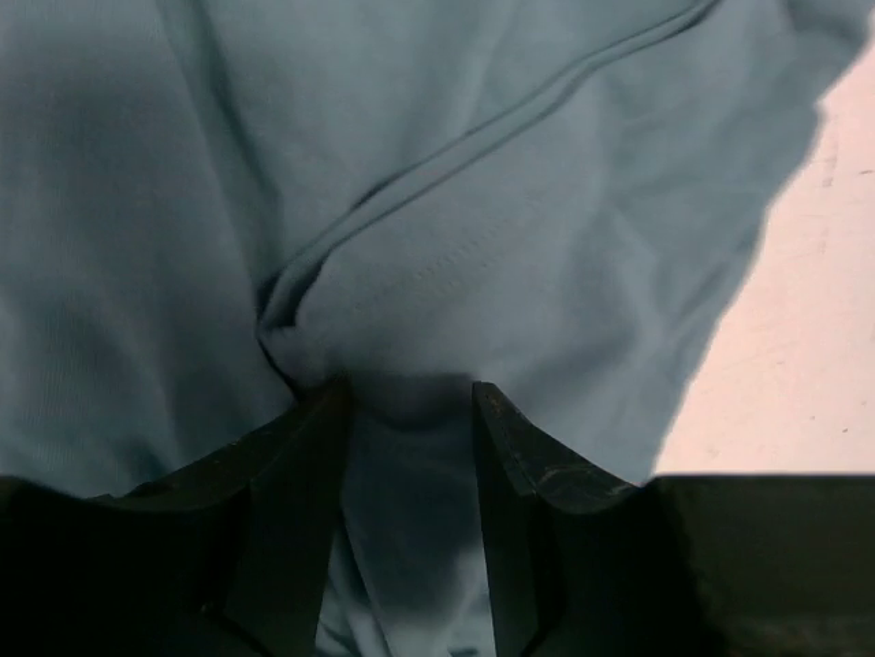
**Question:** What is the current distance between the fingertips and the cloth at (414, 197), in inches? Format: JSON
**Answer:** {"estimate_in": 2.1}

